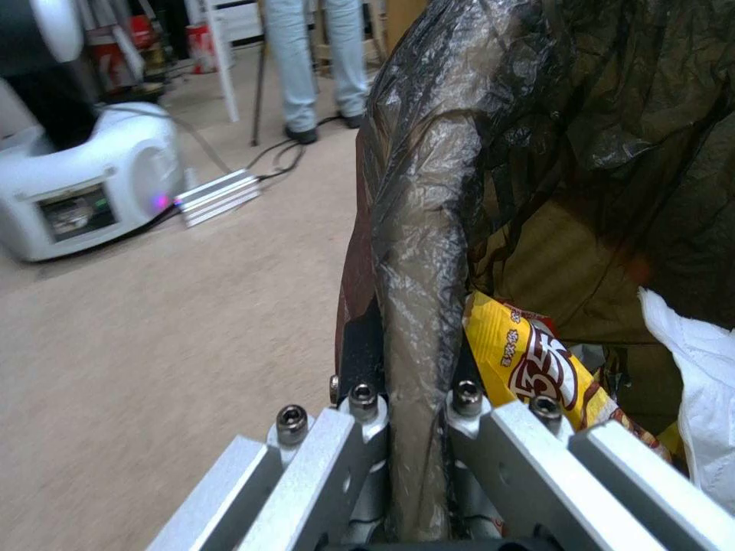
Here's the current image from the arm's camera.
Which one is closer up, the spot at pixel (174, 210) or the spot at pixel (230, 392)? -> spot at pixel (230, 392)
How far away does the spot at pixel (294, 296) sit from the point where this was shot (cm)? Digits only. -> 87.8
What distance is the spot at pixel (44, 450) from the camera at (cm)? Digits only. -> 65.4
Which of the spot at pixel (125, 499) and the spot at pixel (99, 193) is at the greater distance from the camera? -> spot at pixel (99, 193)
